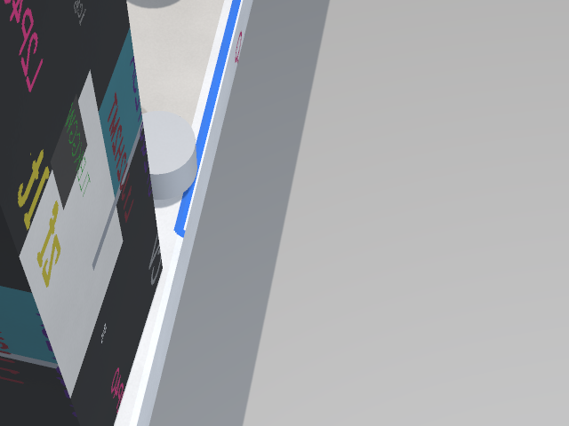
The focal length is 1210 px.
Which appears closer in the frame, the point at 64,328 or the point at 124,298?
the point at 64,328

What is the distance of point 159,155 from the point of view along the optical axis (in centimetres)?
41.3

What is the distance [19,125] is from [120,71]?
71mm

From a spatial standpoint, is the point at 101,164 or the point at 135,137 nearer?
the point at 101,164

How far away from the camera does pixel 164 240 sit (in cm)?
41.7

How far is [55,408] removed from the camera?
32.6 centimetres

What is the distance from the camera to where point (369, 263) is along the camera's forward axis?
1.269m

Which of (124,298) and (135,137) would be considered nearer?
(135,137)

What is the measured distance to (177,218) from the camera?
16.58 inches

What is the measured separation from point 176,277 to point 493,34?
106.8 centimetres

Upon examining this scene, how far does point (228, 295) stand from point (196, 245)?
0.223 ft

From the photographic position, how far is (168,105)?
44.4 cm

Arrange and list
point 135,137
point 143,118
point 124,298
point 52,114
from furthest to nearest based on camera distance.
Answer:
point 143,118
point 124,298
point 135,137
point 52,114

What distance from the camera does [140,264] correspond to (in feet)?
1.215

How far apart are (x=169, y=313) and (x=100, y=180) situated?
12.5 cm

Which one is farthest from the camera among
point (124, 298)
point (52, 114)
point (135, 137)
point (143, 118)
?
point (143, 118)

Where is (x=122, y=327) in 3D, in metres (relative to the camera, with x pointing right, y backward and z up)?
(-0.049, -0.364, -0.034)

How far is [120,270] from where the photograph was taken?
0.344 m

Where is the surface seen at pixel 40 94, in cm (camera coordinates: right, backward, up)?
(-4.8, -23.6, 2.3)

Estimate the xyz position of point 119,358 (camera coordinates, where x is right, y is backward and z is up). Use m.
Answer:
(-0.051, -0.370, -0.045)

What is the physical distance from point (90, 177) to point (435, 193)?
1047 millimetres

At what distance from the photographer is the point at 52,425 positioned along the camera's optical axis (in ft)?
1.117

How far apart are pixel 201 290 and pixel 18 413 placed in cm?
91.1
